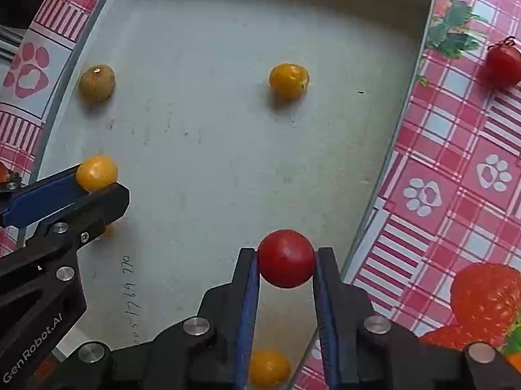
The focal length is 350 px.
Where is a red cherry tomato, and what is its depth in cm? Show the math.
Location: (284, 251)
Edge pixels: (286, 229), (286, 287)
Size in pixels = 287 − 229 = 58 px
Real size ≈ 2.0 cm
Distance from the camera = focal length × real size / size in pixels = 350 × 2.0 / 58 = 12.1 cm
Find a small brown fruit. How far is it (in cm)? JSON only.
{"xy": [99, 81], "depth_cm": 20.6}
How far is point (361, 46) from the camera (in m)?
0.180
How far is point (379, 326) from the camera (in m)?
0.075
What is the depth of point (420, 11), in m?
0.167
